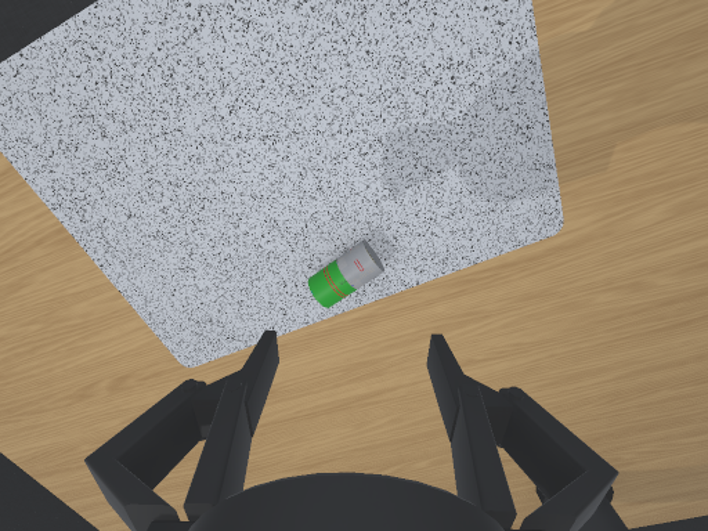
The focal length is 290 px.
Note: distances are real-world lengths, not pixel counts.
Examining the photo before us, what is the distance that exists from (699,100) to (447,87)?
19.2 centimetres

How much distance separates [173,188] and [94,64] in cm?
9.5

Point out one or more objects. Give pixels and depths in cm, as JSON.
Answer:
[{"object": "battery", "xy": [346, 274], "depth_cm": 24.4}]

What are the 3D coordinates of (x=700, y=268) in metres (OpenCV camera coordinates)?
(0.328, 0.003, 0.279)

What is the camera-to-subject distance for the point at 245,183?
0.25 m

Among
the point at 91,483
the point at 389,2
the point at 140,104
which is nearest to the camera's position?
the point at 389,2

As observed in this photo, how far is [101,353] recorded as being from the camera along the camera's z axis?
0.32 metres

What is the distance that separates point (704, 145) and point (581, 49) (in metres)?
0.13

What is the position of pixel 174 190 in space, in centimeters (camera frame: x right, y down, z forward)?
(-15.1, -6.4, 24.8)

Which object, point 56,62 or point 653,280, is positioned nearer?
point 56,62

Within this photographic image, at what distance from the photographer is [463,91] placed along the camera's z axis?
220mm

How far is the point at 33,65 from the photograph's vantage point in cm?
21.3

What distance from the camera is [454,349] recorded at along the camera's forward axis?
317mm

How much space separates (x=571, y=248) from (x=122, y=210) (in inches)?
15.86

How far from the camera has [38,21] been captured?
884 millimetres

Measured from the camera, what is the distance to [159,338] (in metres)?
0.31

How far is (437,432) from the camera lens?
36.9cm

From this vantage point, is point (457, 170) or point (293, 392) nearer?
point (457, 170)
